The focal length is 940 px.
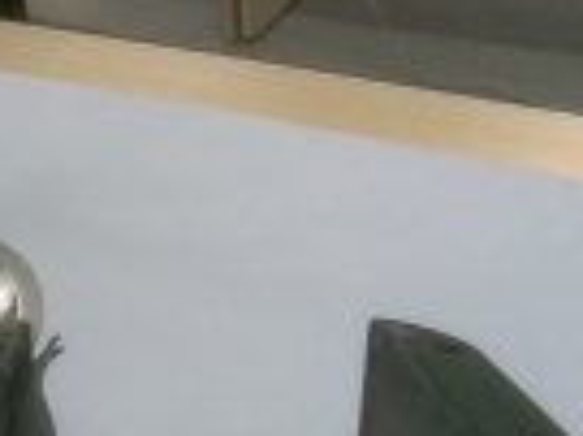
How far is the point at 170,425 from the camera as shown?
33.1cm

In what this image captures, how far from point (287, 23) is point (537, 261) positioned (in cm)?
178.2

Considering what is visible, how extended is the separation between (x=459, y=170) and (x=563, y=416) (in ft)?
0.492

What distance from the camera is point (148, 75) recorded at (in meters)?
0.583

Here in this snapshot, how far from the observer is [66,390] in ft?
1.132

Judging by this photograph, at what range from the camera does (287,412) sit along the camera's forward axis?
0.335 meters

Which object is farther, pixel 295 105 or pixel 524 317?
pixel 295 105

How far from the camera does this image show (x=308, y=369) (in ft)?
1.156

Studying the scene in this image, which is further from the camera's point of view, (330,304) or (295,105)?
(295,105)

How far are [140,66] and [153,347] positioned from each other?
272 millimetres

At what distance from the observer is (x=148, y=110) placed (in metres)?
0.508

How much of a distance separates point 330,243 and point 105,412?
12.7 cm

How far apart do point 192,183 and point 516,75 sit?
154.5cm

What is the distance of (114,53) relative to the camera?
1.991 feet

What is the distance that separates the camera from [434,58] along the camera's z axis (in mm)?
1973

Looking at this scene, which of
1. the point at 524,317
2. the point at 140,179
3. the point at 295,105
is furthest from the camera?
the point at 295,105

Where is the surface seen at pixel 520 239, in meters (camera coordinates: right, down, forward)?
(0.092, 0.010, 0.412)

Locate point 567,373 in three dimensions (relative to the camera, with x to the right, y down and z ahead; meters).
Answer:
(0.095, 0.056, 0.349)

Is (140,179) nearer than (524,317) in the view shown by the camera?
No

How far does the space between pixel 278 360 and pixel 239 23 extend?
1.709m

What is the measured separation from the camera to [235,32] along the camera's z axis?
2022 mm

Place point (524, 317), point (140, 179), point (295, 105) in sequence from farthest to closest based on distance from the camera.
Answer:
point (295, 105)
point (140, 179)
point (524, 317)

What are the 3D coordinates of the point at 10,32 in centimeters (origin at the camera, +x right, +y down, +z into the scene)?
(-19.4, -12.9, 64.4)
